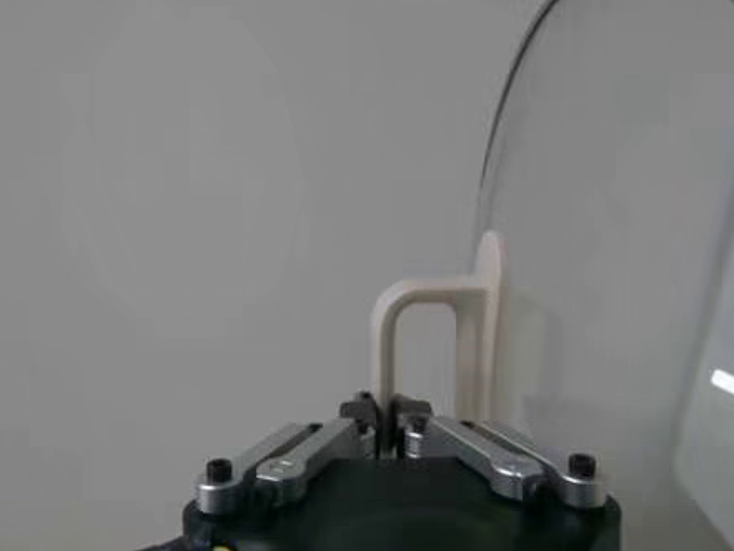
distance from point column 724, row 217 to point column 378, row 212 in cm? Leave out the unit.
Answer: 33.0
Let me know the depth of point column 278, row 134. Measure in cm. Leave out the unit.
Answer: 53.0
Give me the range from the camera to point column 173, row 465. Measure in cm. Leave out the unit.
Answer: 62.7
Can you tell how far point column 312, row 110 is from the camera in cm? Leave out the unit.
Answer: 52.3
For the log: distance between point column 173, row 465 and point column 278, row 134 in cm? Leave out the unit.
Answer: 39.5
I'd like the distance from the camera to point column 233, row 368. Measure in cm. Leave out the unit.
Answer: 59.4
